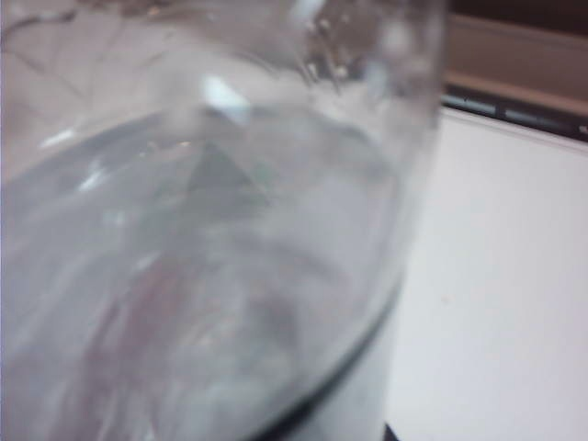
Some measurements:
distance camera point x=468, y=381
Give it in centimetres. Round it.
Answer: ~20 centimetres.
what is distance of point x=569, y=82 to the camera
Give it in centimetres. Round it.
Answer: ~41 centimetres.
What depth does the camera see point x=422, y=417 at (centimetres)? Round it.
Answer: ~18 centimetres.
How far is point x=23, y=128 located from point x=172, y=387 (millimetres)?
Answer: ~277 millimetres.
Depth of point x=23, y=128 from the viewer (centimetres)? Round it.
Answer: ~34 centimetres.
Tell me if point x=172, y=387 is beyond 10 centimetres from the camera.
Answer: Yes.
